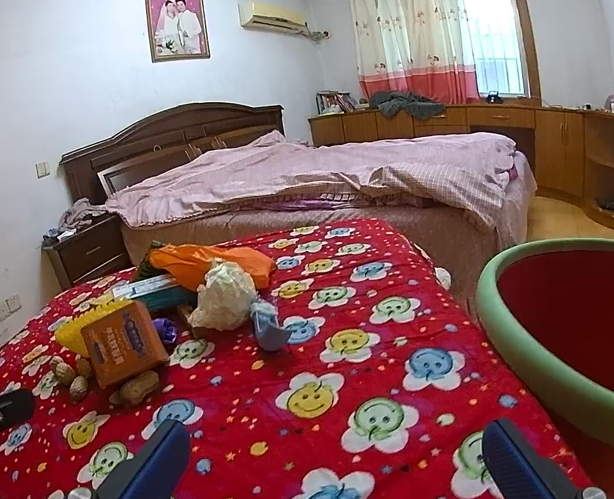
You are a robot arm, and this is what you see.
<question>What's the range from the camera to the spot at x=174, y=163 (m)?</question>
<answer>2.4</answer>
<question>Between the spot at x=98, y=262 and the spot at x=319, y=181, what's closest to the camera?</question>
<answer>spot at x=319, y=181</answer>
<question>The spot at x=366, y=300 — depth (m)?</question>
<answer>0.3</answer>
